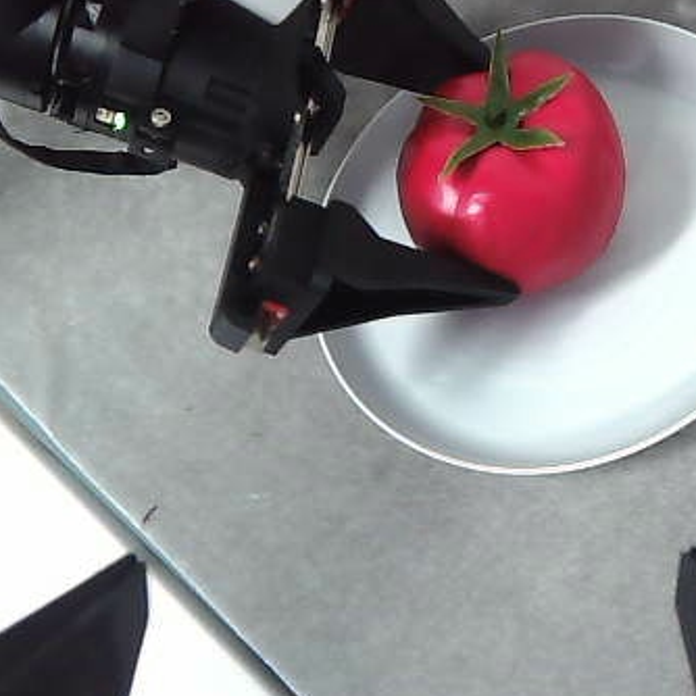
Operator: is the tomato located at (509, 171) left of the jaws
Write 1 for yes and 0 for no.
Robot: 0
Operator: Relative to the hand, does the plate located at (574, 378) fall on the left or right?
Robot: Right, as far as I can tell.
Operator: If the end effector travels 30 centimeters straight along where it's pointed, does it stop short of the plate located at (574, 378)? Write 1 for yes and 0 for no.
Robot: 0
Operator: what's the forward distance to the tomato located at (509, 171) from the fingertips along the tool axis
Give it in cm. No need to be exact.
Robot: Roughly 19 centimeters ahead of the tips.
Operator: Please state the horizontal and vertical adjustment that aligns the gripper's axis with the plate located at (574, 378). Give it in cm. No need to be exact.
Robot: You'd move 6 centimeters to the right and 6 centimeters down.
